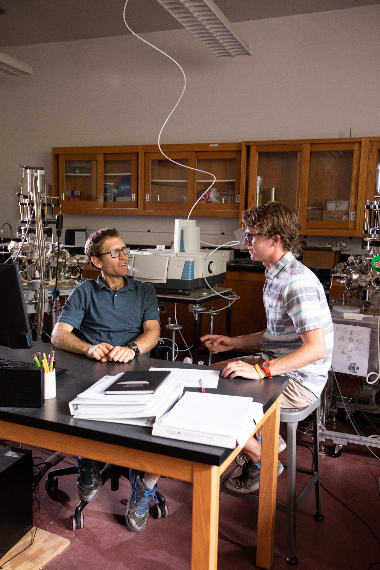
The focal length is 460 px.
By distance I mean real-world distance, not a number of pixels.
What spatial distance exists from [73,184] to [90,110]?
892 mm

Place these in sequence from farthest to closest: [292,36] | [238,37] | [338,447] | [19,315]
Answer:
[292,36], [238,37], [338,447], [19,315]

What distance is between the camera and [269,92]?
14.3ft

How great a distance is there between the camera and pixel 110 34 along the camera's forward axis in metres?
4.87

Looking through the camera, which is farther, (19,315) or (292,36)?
(292,36)

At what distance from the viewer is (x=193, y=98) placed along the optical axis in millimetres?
4634

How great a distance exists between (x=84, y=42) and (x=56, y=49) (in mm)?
355

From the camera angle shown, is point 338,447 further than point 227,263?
No

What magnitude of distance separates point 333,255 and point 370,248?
1565mm

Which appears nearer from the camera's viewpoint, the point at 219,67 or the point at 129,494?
the point at 129,494

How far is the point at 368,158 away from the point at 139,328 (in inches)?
102

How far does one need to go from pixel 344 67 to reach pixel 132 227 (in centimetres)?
254

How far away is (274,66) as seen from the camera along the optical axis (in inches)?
170

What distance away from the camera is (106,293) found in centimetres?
206

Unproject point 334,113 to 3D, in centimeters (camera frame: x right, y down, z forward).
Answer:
(129, -152, 414)

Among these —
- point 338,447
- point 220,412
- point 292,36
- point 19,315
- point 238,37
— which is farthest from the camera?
point 292,36

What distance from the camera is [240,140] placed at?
4.49 m

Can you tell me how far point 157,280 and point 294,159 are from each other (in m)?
1.99

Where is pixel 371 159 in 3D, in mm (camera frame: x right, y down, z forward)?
(1447, -997, 3697)

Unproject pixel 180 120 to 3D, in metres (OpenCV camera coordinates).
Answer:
(-0.09, -1.66, 4.69)

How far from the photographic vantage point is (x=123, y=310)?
2.06 m

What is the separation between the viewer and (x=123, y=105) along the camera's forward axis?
4.92 metres

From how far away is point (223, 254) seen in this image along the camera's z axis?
303cm
